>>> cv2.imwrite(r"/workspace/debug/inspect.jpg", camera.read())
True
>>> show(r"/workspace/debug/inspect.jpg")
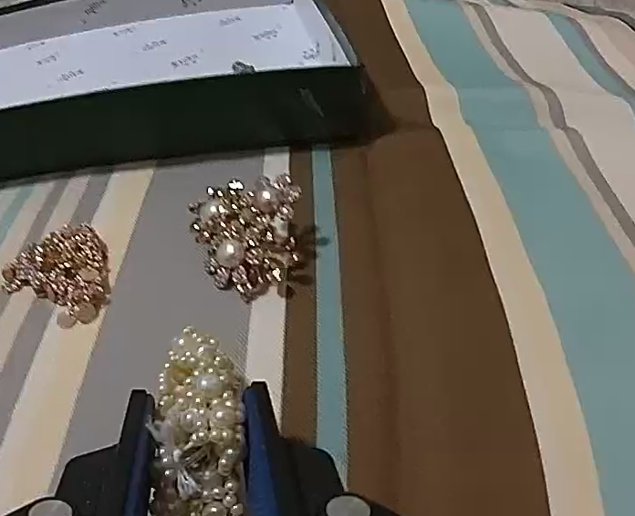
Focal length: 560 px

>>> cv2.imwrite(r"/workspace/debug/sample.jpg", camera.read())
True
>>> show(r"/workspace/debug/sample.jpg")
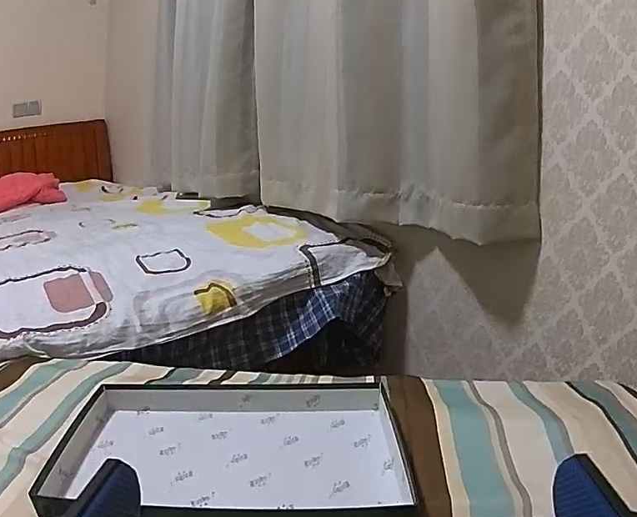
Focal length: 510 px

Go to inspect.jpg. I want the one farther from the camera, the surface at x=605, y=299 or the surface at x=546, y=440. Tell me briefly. the surface at x=605, y=299
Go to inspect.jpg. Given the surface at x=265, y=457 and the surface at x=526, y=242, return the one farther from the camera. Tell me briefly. The surface at x=526, y=242 is the more distant one.
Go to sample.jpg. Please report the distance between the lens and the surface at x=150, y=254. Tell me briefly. The camera is 1094 millimeters from the surface at x=150, y=254.
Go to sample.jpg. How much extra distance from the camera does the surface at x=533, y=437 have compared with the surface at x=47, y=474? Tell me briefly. The gap is 106 millimeters.
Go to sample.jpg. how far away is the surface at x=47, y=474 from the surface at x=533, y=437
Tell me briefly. I'd say 494 millimeters.
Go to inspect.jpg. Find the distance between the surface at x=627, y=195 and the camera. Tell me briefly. 214 millimeters, roughly.
